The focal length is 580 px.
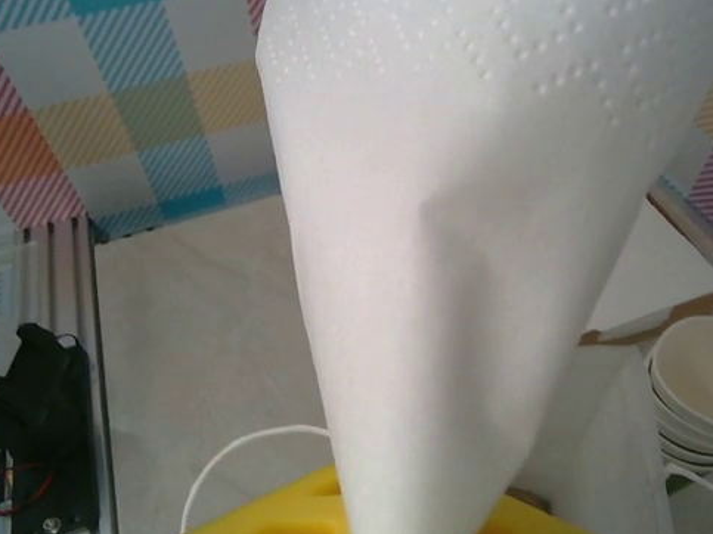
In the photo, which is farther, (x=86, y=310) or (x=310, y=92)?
(x=86, y=310)

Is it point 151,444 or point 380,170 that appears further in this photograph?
point 151,444

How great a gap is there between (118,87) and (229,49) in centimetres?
13.1

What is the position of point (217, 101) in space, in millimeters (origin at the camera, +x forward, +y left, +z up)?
(712, 168, 202)

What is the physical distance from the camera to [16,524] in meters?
0.50

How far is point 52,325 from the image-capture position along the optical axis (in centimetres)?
65.4

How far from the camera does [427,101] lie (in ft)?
0.17

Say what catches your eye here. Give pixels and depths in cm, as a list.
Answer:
- napkin (501, 196): 4.9 cm

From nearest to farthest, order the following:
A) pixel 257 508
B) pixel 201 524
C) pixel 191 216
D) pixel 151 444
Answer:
pixel 257 508 < pixel 201 524 < pixel 151 444 < pixel 191 216

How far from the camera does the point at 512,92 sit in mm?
48

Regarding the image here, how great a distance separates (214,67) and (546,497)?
1.865 feet

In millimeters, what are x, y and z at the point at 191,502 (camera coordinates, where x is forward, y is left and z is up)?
(518, 147, -210)

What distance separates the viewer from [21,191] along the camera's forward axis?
2.334 feet

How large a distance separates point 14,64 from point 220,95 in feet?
0.70

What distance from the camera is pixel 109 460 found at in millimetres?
550

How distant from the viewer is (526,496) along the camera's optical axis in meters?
0.46

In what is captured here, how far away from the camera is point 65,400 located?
52.8cm

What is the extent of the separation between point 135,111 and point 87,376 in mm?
307
